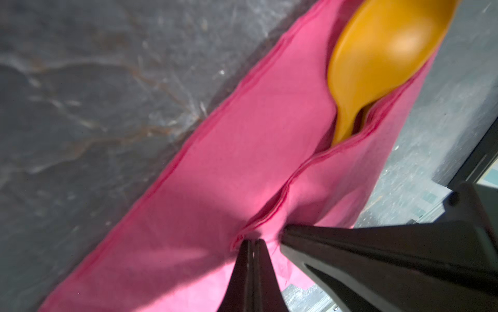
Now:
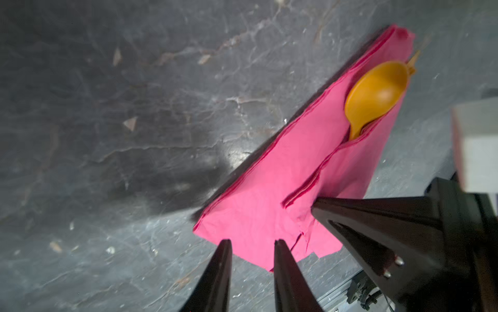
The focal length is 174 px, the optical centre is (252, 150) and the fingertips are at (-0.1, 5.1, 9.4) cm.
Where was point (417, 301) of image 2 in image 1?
out of view
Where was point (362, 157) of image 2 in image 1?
[364, 158]
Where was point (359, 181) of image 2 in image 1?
[357, 191]
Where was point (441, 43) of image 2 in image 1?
out of view
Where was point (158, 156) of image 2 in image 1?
out of view
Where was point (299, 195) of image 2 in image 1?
[255, 228]
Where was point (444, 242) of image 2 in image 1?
out of view
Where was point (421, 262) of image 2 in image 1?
out of view
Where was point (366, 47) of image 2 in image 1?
out of view
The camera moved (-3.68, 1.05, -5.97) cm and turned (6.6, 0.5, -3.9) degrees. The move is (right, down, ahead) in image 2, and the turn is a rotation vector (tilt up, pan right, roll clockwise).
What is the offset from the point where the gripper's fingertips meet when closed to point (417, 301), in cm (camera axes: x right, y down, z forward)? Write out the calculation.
In image 1: out of view, so can't triangulate
Estimated depth: about 11.7 cm
Right of the camera: about 11.1 cm
Down from the camera: about 9.5 cm
From the fingertips = (right, down, depth) - fingertips = (11.1, 9.5, 11.7) - (-0.1, 5.1, 9.4) = (11.2, 4.4, 2.3) cm
Between the fingers? no
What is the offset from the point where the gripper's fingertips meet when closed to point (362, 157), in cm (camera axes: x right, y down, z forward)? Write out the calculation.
In image 1: (364, 158)
Lens distortion: small
Without the rotation = (364, 158) rotated by (-6.6, -0.5, 3.9) degrees = (362, 186)
Parallax in y = 186 - 157 = 29 px
Pixels from centre = 186 - 150 = 36 px
Depth = (focal length * move down - pixels from centre * move ahead) / parallax = (174 * 1.05 - 36 * (-5.97)) / 29 = (182.7 - (-214.92)) / 29 = 397.62 / 29 = 13.7 cm
Right of the camera = (x - centre x) * depth / focal length = (362 - 252) * 13.7 / 174 = 8.7 cm
Down from the camera = (y - centre y) * depth / focal length = (157 - 150) * 13.7 / 174 = 0.6 cm
From the fingertips = (right, down, depth) - fingertips = (8.7, 0.6, 13.7) - (-0.1, 5.1, 9.4) = (8.8, -4.5, 4.3) cm
Between the fingers? no
